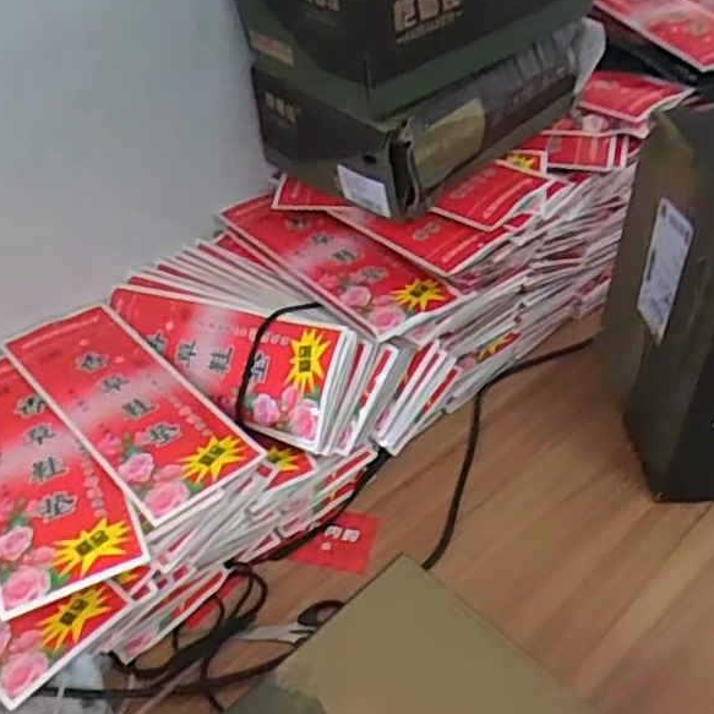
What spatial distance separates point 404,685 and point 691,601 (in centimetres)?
33.5

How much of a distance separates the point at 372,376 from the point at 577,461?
0.258 meters

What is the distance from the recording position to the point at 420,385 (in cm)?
82.5

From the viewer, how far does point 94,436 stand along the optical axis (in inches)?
28.30

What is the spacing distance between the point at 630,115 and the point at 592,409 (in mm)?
358

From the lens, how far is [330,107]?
760mm

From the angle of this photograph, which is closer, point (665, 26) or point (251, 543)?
point (251, 543)

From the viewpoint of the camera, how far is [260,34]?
0.782 meters

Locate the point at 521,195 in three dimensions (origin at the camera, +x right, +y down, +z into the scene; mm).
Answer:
(173, -170, 824)

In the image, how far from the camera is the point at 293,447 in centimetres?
76.3

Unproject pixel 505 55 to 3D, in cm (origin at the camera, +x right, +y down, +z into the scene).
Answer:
(14.8, -29.9, 78.4)

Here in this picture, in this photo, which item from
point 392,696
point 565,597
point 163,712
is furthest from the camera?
point 565,597

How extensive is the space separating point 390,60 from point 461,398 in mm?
375

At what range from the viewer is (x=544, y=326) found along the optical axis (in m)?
0.967

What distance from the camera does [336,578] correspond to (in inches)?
29.94

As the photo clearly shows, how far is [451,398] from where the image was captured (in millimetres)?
891

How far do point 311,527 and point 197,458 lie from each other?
0.158 metres

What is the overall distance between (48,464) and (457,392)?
0.437 metres

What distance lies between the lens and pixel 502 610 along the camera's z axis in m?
0.723

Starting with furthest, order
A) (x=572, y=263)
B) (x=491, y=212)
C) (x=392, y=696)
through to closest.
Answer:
(x=572, y=263)
(x=491, y=212)
(x=392, y=696)

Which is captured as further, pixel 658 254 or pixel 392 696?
pixel 658 254

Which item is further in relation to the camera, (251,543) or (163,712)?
(251,543)

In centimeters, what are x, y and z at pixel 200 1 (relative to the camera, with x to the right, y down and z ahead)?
(-15.9, -36.0, 80.8)
